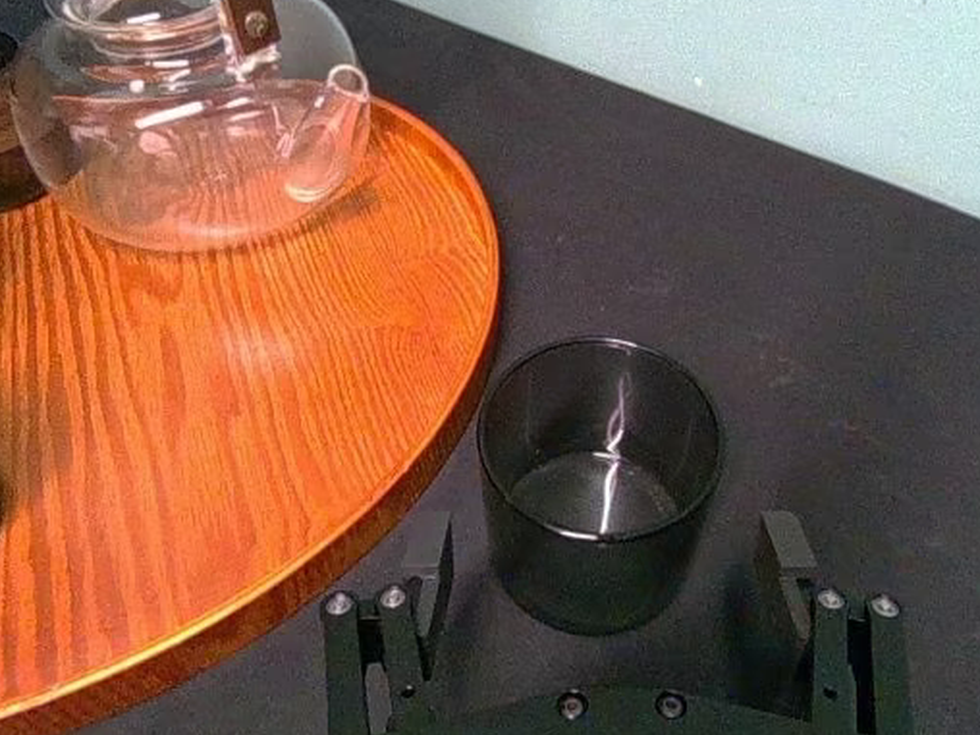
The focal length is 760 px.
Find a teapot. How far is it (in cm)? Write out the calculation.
Position in the image: (191, 91)
Opposite edges: (26, 43), (346, 34)
Apparent span = √((346 - 26)² + (43 - 34)²) = 320 px
Real span ≈ 12.8 cm
Distance from the camera = focal length × real span / apparent span = 760 × 12.8 / 320 = 30.4 cm
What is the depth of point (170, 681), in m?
0.202
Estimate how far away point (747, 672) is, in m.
0.209
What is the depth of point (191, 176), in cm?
29.5
